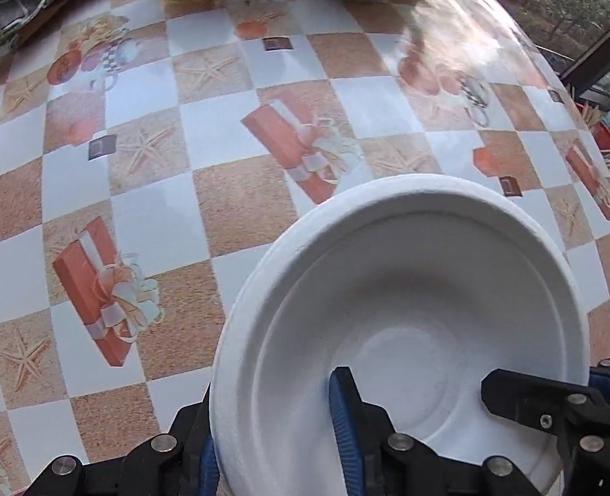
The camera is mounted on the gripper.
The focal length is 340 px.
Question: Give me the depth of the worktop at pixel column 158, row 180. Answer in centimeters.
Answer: 22.5

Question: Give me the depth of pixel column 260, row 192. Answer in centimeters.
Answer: 23.3

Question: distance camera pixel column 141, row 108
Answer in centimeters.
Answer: 24.1

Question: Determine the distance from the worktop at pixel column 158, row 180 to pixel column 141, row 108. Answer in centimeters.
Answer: 7.4

